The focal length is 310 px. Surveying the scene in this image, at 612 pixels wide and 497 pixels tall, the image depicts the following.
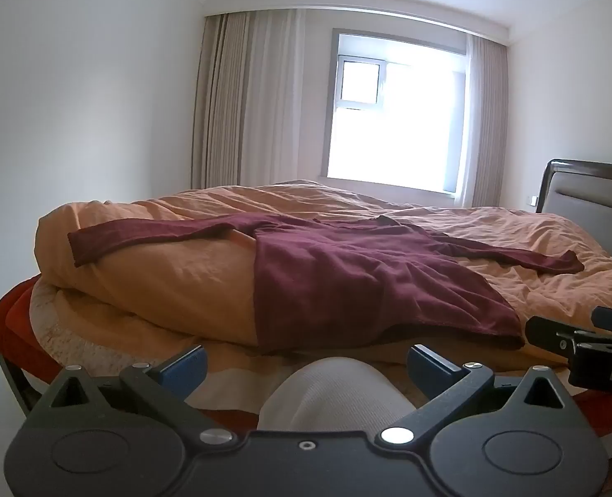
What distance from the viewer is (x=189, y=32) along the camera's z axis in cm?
229.9

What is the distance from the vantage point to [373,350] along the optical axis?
1.072 feet

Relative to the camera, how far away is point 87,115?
4.658 ft

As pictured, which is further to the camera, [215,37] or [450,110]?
[450,110]

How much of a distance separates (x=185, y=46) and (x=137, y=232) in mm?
2806

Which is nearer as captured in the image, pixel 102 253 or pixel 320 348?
pixel 320 348

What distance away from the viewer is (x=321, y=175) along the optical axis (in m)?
3.040

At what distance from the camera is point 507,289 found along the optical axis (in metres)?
0.414

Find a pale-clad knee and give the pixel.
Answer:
(337,395)

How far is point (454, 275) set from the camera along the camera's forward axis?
42.6 centimetres

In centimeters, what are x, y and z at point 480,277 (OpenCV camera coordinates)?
(25.6, 3.9, 40.2)

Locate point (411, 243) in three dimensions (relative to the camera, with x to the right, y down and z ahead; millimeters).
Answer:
(212, -11, 602)

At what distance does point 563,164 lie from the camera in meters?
1.497

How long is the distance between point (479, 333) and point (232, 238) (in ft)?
1.244

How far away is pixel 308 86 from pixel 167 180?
1.625 meters

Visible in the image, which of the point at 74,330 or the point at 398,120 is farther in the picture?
the point at 398,120

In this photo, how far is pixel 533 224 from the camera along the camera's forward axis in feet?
2.881

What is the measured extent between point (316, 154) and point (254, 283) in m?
2.803
